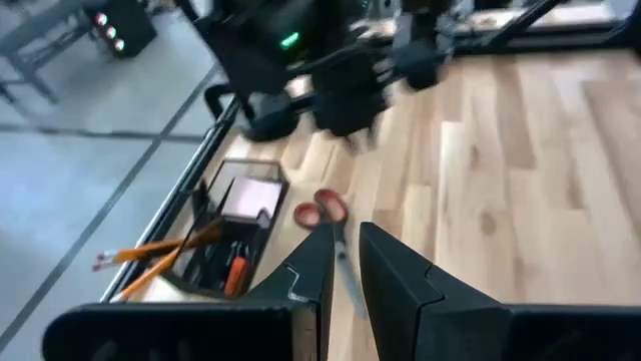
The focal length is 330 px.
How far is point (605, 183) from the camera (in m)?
0.43
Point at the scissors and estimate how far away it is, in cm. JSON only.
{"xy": [322, 212], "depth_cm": 48.6}
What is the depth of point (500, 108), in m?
0.56
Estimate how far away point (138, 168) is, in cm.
205.8
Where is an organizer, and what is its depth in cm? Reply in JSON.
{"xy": [198, 272], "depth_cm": 43.4}
